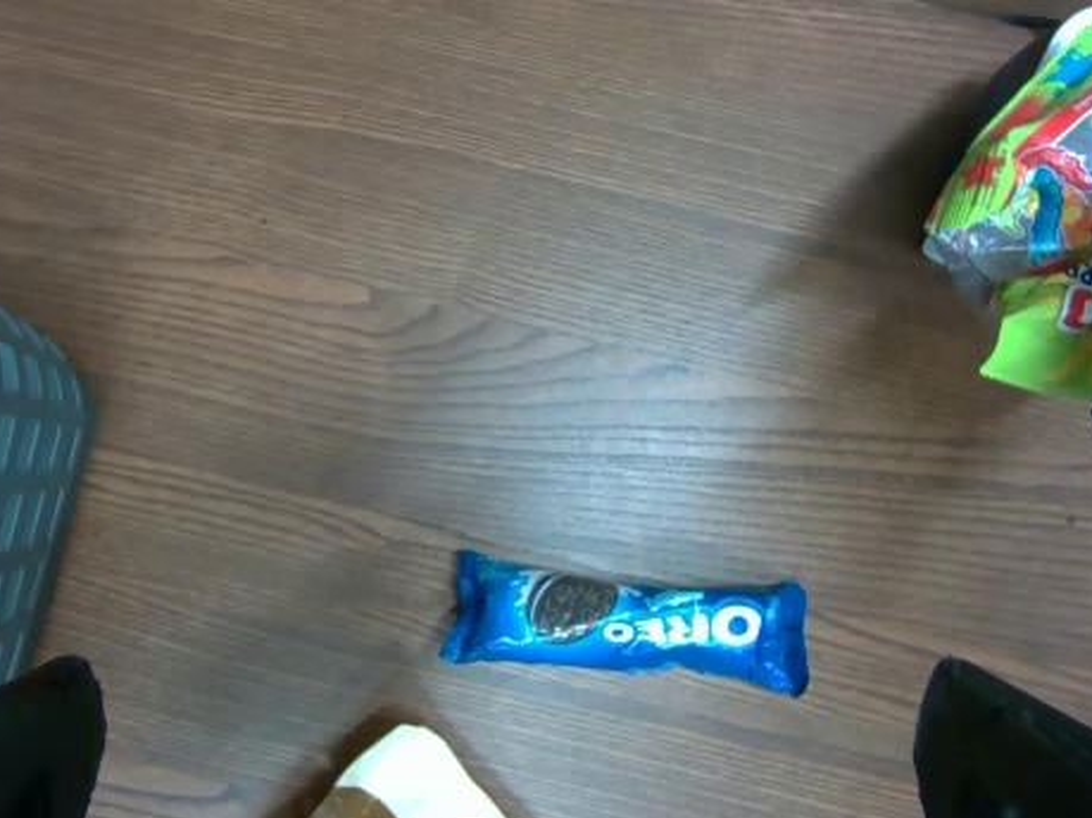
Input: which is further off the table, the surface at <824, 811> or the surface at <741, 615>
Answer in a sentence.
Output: It's the surface at <741, 615>.
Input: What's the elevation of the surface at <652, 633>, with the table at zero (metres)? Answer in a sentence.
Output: It's 0.040 m up.
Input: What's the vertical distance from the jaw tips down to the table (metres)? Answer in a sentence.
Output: I'd estimate 0.340 m.
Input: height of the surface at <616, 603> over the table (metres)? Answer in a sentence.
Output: Its height is 0.038 m.
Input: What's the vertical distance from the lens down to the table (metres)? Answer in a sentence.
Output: It's 0.437 m up.
